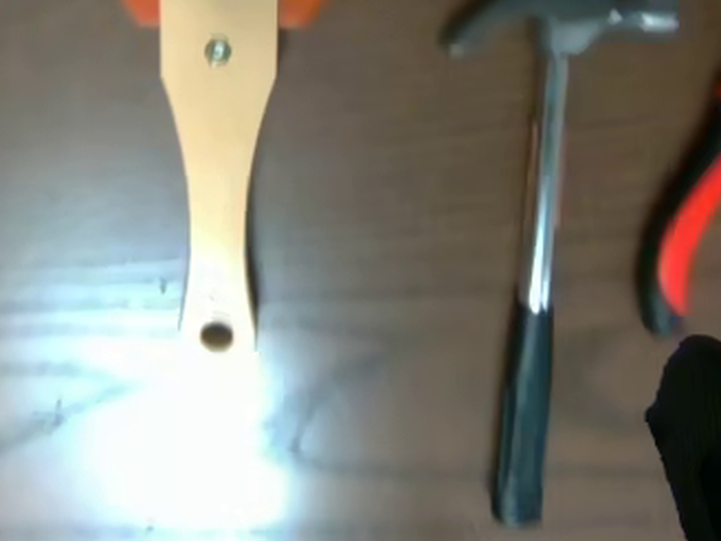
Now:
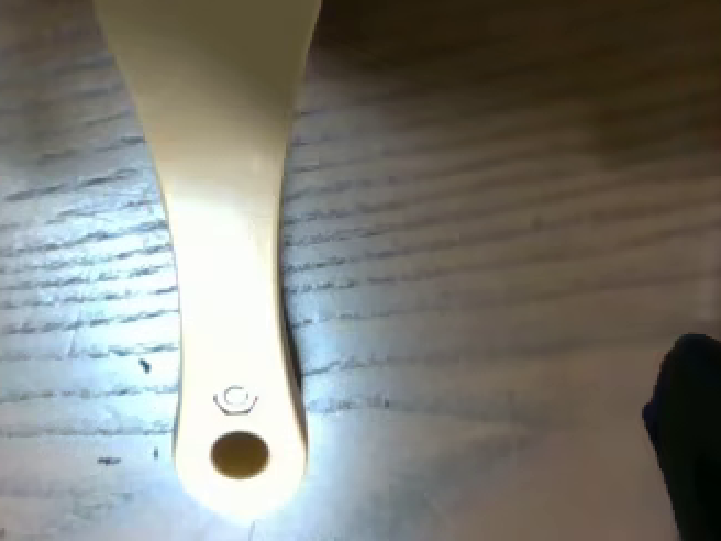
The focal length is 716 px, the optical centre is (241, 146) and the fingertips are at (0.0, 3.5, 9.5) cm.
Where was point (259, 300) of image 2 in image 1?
[235, 243]
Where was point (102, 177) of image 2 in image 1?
[151, 167]
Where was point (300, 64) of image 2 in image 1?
[264, 109]
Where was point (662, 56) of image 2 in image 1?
[466, 120]
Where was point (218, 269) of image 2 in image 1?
[213, 220]
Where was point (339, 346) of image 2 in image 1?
[283, 282]
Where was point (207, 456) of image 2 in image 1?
[198, 336]
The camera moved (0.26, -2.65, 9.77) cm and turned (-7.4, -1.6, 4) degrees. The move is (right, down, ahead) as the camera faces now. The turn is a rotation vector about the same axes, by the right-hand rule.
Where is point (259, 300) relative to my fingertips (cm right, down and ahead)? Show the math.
In image 1: (235, 243)
Lens distortion: small
With the camera's turn undone = (235, 243) rotated by (7.4, 1.6, -4) degrees = (258, 150)
Disparity in y = 150 - 300 = -150 px
Pixels from centre = 150 - 146 = 4 px
Depth = (focal length * move down - pixels from centre * move ahead) / disparity = (716 * (-2.65) - 4 * 9.77) / (-150) = (-1897.4 - 39.08) / (-150) = -1936.48 / (-150) = 12.9 cm
Right of the camera = (x - centre x) * depth / focal length = (259 - 241) * 12.9 / 716 = 0.3 cm
Down from the camera = (y - centre y) * depth / focal length = (300 - 146) * 12.9 / 716 = 2.8 cm
Offset = (right, down, depth) - fingertips = (0.3, 2.8, 12.9) - (0.0, 3.5, 9.5) = (0.3, -0.7, 3.4) cm
If I closed now, would that point be between the fingertips? no
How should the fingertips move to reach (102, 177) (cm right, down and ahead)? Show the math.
In image 1: (151, 167)
Lens distortion: small
With the camera's turn undone = (151, 167) rotated by (7.4, 1.6, -4) degrees = (169, 80)
Disparity in y = 80 - 177 = -97 px
Pixels from centre = 80 - 146 = -66 px
Depth = (focal length * move down - pixels from centre * move ahead) / disparity = (716 * (-2.65) - (-66) * 9.77) / (-97) = (-1897.4 - (-644.82)) / (-97) = -1252.58 / (-97) = 12.9 cm
Right of the camera = (x - centre x) * depth / focal length = (102 - 241) * 12.9 / 716 = -2.5 cm
Down from the camera = (y - centre y) * depth / focal length = (177 - 146) * 12.9 / 716 = 0.6 cm
Offset = (right, down, depth) - fingertips = (-2.5, 0.6, 12.9) - (0.0, 3.5, 9.5) = (-2.5, -2.9, 3.4) cm
If I closed now, would that point be between the fingertips? no
